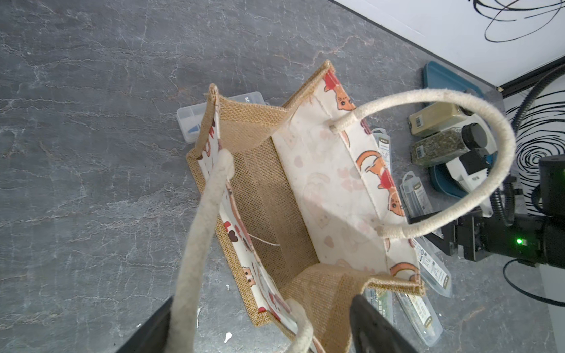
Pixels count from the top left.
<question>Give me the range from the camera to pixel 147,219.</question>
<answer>25.2 centimeters.</answer>
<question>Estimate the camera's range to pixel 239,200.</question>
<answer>29.7 centimeters.</answer>
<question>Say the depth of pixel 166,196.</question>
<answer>26.5 centimeters.</answer>
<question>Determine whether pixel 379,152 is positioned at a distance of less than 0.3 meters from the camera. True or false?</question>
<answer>True.</answer>
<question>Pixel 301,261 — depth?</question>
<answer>31.3 centimeters.</answer>
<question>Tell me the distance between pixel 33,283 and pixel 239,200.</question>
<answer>21.5 centimeters.</answer>
